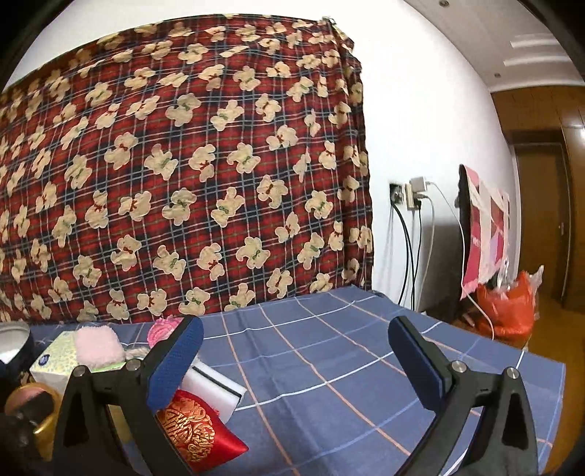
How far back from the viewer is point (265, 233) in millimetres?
496

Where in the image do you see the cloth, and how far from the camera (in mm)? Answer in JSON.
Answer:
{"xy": [329, 348], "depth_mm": 322}

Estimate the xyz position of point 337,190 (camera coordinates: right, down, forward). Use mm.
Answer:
(111, -163, 571)

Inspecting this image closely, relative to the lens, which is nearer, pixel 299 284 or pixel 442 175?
pixel 299 284

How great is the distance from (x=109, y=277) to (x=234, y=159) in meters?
0.372

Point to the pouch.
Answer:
(197, 432)

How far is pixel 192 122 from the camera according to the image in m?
0.382

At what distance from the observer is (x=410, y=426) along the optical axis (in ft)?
0.493

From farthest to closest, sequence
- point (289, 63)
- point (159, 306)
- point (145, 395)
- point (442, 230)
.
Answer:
point (442, 230), point (289, 63), point (159, 306), point (145, 395)

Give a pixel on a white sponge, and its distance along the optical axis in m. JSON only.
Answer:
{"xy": [216, 385], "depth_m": 0.164}

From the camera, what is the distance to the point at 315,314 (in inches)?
17.74

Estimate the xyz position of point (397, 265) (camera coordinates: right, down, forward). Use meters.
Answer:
(0.350, 0.044, 0.711)

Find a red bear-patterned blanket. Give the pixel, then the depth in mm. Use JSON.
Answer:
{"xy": [183, 165], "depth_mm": 392}

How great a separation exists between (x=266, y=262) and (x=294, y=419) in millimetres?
361

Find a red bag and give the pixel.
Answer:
(508, 308)

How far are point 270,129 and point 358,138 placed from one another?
0.243 m

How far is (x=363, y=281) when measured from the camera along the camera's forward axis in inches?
23.96

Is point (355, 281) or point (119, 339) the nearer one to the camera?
point (119, 339)

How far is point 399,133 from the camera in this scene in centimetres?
67.0

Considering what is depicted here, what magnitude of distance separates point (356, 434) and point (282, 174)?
48.9 cm

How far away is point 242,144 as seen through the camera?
452 millimetres

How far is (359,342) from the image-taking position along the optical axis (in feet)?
1.080
